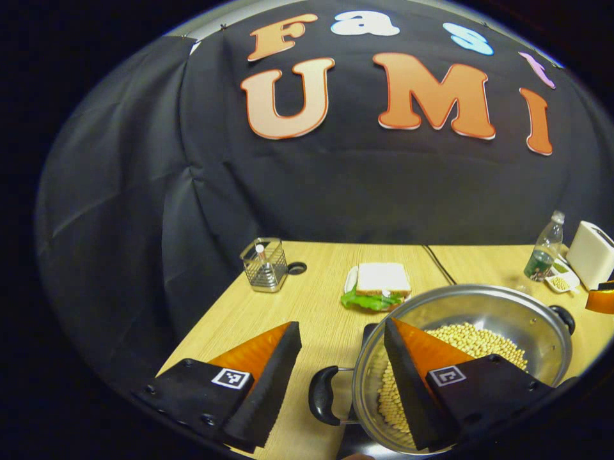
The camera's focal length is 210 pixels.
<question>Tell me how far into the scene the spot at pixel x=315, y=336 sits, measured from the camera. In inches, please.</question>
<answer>Looks like 13.4 inches.</answer>
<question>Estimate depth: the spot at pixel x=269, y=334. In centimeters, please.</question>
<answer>11.9 centimeters from the camera.</answer>
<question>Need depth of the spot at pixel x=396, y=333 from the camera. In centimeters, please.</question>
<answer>About 10.9 centimeters from the camera.</answer>
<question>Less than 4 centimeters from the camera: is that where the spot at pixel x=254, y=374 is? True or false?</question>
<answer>false</answer>
